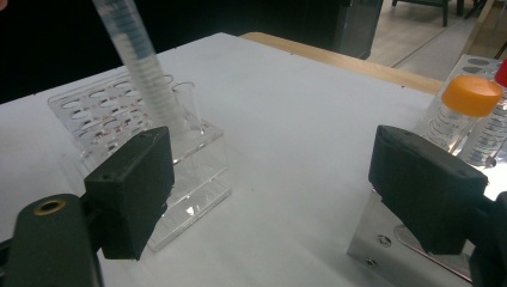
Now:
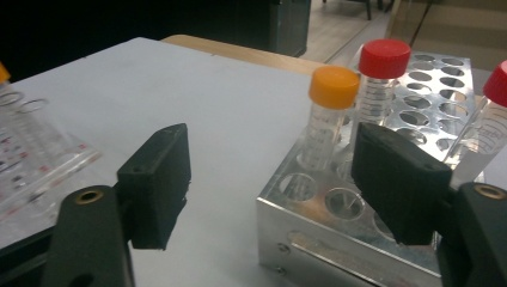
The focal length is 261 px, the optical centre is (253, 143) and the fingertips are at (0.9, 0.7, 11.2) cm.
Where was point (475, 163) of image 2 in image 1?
out of view
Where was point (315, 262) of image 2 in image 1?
[415, 258]
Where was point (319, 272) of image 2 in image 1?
[418, 268]
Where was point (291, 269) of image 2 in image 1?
[382, 262]
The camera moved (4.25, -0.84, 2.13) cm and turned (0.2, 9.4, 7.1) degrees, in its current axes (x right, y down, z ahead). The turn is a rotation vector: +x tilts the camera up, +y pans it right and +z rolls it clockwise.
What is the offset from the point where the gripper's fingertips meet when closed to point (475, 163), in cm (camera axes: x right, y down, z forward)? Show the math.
Match in image 1: out of view, so can't triangulate
Depth by eye: about 12.2 cm
Right of the camera = (x - centre x) * depth / focal length = (475 - 253) * 12.2 / 261 = 10.4 cm
Down from the camera = (y - centre y) * depth / focal length = (163 - 143) * 12.2 / 261 = 0.9 cm
From the fingertips = (right, down, depth) - fingertips = (10.4, 0.9, 12.2) - (0.9, 0.7, 11.2) = (9.5, 0.2, 1.0) cm
Would the fingertips close on that exact spot? no
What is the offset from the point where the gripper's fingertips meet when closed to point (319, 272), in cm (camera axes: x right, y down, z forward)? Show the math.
Match in image 1: (418, 268)
Lens distortion: small
Corrected for the turn = (418, 268) rotated by (-0.2, -9.4, -7.1) degrees = (376, 241)
Shift in x = 376 - 319 = 57 px
Pixels from centre = 376 - 253 = 123 px
Depth = (focal length * move right - pixels from centre * move ahead) / shift = (261 * 4.25 - 123 * 2.13) / 57 = (1109.25 - 261.99) / 57 = 847.26 / 57 = 14.9 cm
Right of the camera = (x - centre x) * depth / focal length = (319 - 253) * 14.9 / 261 = 3.8 cm
Down from the camera = (y - centre y) * depth / focal length = (272 - 143) * 14.9 / 261 = 7.4 cm
From the fingertips = (right, down, depth) - fingertips = (3.8, 7.4, 14.9) - (0.9, 0.7, 11.2) = (2.9, 6.7, 3.7) cm
Would the fingertips close on that exact spot? no
